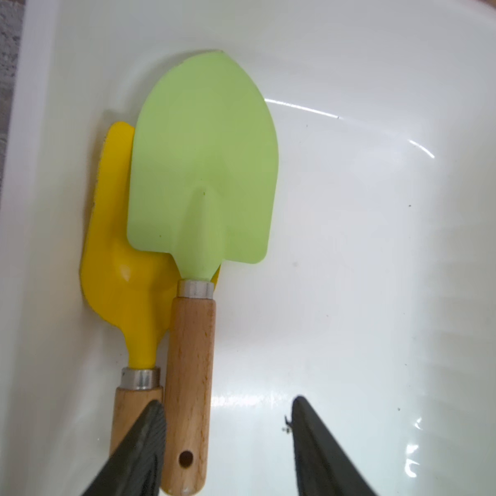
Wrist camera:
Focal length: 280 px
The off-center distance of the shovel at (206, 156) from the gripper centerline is 1.0 centimetres to the left.
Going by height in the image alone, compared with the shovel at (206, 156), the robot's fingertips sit lower.
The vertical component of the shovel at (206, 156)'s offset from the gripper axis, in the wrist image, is 6.8 centimetres up.
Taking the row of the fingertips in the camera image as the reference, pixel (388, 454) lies below it.
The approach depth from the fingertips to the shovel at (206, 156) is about 6.6 centimetres.
